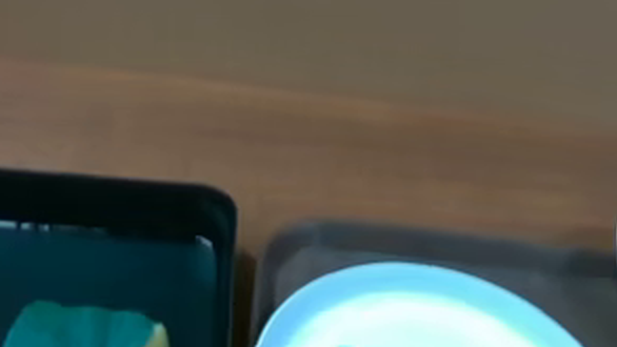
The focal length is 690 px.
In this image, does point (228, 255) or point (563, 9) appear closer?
point (228, 255)

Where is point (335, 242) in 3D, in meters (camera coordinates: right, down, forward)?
(0.018, 0.044, 0.441)

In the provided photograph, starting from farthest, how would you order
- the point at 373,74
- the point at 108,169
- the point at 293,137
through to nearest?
the point at 373,74 → the point at 293,137 → the point at 108,169

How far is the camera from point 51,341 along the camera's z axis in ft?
1.02

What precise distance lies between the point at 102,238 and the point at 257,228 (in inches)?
3.87

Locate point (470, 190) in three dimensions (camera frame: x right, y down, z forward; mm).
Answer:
(125, 13, 525)

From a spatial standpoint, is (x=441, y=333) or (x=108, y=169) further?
(x=108, y=169)

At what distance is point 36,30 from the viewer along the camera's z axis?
0.59 meters

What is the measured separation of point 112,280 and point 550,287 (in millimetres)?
271

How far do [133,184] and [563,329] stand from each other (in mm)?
269

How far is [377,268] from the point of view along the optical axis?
1.316ft

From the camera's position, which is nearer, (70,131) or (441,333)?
(441,333)

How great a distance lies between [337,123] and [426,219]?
0.14 meters

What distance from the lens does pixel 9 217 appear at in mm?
412

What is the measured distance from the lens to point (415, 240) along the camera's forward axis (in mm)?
446

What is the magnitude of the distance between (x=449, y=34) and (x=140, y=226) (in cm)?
33.2

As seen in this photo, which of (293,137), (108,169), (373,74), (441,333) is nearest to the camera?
(441,333)

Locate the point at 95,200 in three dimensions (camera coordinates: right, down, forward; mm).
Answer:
(-125, 16, 408)

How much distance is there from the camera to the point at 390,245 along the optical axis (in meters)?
0.44

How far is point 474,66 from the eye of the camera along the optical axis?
62.3cm

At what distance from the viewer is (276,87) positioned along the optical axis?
2.058ft

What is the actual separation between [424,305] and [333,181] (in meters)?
0.14

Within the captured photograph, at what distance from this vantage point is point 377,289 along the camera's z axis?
0.40 metres
